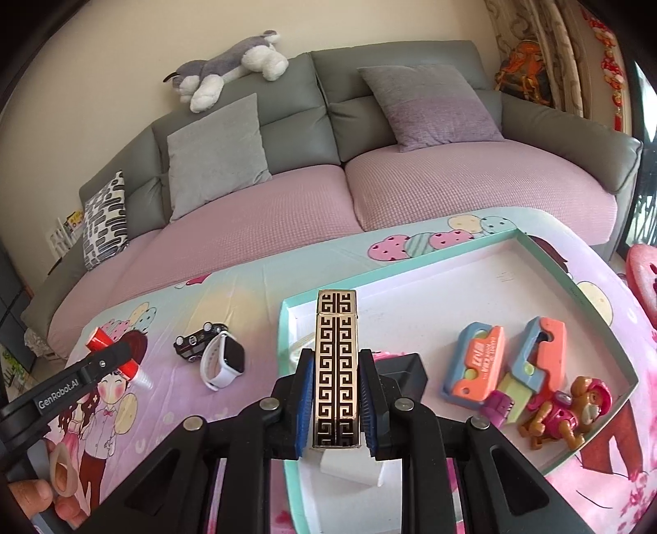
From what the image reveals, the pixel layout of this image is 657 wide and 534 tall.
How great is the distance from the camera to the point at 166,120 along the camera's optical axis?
76.8cm

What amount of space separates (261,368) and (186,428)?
19.1 centimetres

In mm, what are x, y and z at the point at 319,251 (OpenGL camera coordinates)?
(-20, 57, -370)

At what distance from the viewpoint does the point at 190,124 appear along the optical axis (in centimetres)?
71.3

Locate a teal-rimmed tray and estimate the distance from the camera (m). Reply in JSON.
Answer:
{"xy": [543, 258], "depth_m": 0.207}

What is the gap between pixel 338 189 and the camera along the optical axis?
1.993ft

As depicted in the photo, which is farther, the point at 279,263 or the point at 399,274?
the point at 279,263

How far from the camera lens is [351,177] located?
70.0cm

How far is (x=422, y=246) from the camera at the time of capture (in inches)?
12.36

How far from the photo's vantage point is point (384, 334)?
0.233 metres

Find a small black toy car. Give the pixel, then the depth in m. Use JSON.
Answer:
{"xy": [197, 341], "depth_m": 0.260}

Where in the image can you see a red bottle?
(98, 339)

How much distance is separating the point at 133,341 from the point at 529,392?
523 mm

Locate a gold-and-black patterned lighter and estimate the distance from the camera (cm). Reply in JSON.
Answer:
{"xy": [337, 366], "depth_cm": 10.6}

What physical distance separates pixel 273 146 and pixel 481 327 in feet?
2.899

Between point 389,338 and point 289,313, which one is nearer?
point 389,338

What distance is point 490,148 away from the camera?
56.3 centimetres

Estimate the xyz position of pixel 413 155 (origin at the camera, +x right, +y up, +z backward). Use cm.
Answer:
(22.1, 37.1, -60.2)

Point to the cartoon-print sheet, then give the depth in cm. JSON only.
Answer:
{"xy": [255, 288], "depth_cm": 34.0}

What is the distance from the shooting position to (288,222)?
48.8 centimetres

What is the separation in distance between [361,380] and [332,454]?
0.288 ft

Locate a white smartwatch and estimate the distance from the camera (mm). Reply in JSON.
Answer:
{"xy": [224, 366], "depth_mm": 227}

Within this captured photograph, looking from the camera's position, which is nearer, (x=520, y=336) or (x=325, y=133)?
(x=520, y=336)
